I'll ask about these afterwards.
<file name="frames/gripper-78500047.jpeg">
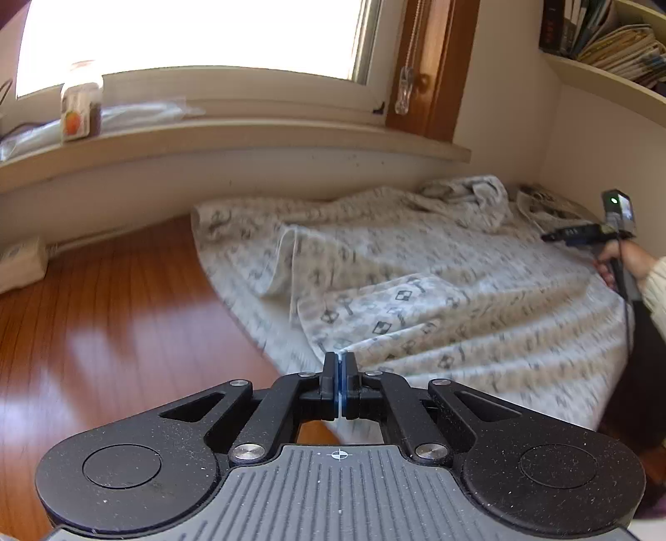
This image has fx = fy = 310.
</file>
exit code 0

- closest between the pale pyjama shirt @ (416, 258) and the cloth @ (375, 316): The cloth
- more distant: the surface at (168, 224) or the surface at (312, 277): The surface at (168, 224)
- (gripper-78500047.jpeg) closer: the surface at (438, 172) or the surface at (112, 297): The surface at (112, 297)
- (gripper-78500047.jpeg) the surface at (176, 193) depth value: 31 centimetres
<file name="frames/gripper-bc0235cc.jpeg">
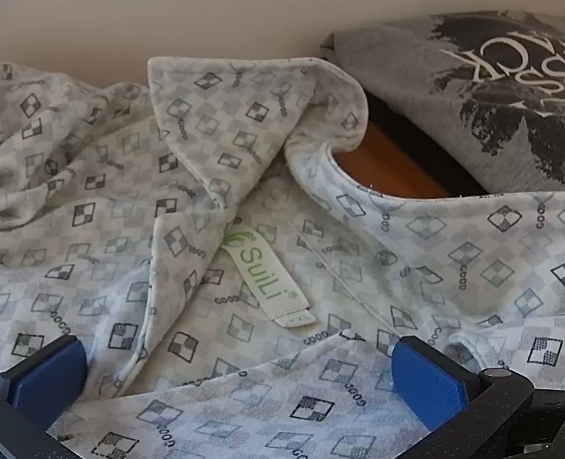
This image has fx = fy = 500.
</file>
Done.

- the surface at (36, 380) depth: 10 centimetres
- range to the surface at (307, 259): 25 centimetres
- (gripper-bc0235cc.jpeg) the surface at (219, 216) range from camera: 25 centimetres
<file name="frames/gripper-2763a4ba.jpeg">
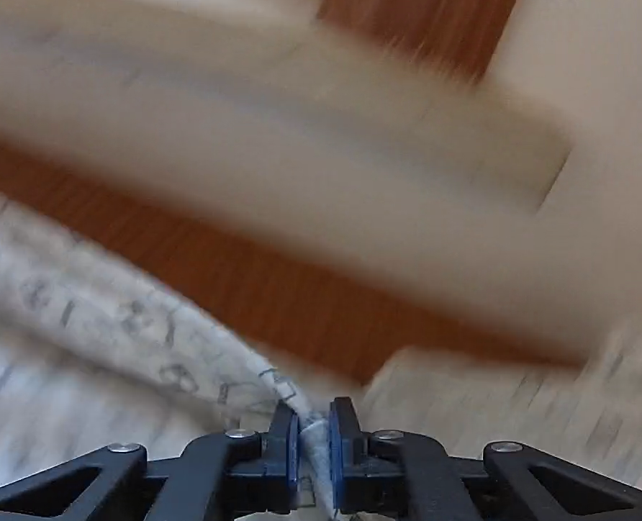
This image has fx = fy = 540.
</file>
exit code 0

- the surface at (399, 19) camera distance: 20 centimetres
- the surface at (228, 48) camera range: 19 centimetres
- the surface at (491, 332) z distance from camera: 27 centimetres
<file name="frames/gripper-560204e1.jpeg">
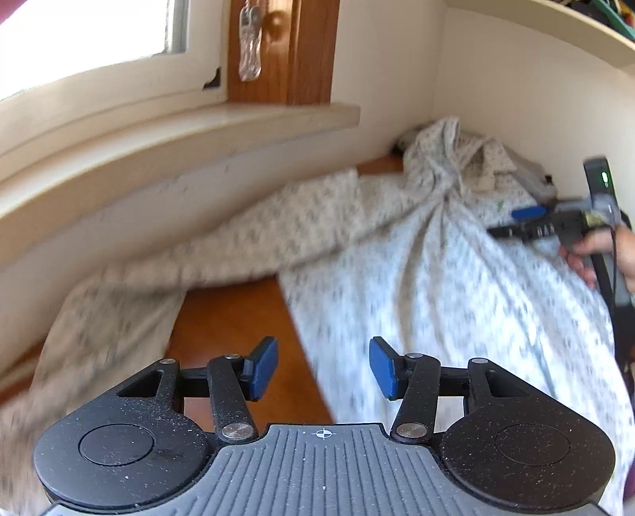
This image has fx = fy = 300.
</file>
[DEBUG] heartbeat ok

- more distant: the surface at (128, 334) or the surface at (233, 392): The surface at (128, 334)
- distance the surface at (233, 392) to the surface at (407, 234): 23 centimetres
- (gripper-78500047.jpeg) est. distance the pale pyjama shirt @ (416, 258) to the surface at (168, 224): 28 centimetres
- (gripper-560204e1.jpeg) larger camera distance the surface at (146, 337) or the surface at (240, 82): The surface at (240, 82)
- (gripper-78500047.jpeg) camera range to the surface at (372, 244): 32 centimetres
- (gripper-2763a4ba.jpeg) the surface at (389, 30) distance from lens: 20 centimetres
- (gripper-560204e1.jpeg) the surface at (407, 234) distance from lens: 27 centimetres
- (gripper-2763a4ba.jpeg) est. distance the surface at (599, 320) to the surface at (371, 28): 19 centimetres
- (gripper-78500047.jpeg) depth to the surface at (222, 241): 28 centimetres
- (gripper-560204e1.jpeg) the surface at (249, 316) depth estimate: 18 centimetres
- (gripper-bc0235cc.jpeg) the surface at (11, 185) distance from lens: 25 centimetres
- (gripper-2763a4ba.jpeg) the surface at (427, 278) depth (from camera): 26 centimetres
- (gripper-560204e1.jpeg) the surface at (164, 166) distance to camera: 19 centimetres
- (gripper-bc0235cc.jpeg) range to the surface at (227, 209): 25 centimetres
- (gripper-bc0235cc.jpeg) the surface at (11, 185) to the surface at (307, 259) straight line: 17 centimetres
